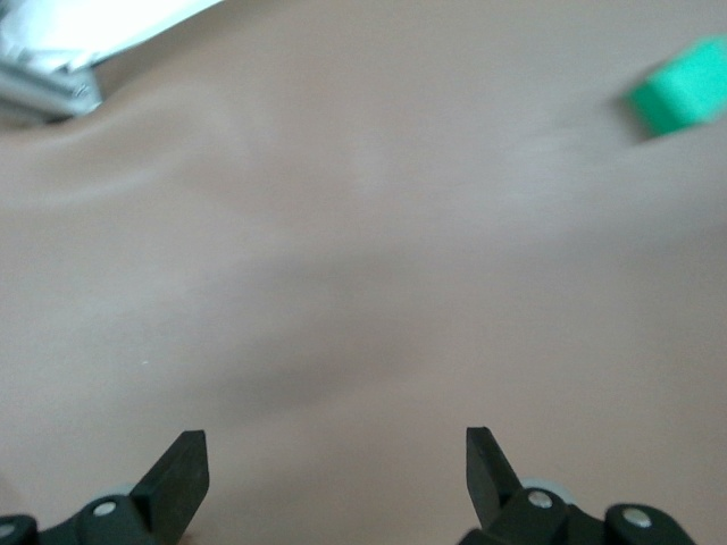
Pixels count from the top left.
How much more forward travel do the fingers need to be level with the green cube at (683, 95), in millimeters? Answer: roughly 182 mm
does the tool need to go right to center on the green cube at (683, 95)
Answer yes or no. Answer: yes
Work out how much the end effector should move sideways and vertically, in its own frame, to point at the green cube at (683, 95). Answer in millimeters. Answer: 250 mm to the right, 174 mm up
